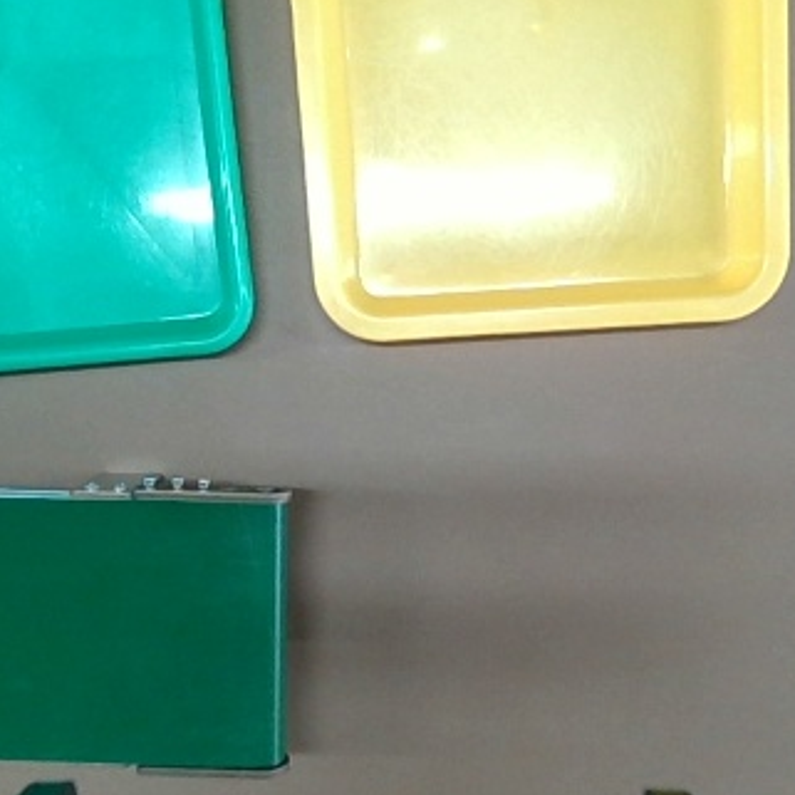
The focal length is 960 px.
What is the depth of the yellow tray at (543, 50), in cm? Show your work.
Real size ≈ 26.3 cm
Opposite edges: (303, 104), (786, 104)
Size in pixels = 786 − 303 = 483 px
Depth = focal length × real size / size in pixels = 960 × 26.3 / 483 = 52.3 cm
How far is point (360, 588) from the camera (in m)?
0.58
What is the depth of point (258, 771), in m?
0.53
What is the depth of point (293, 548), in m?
0.57
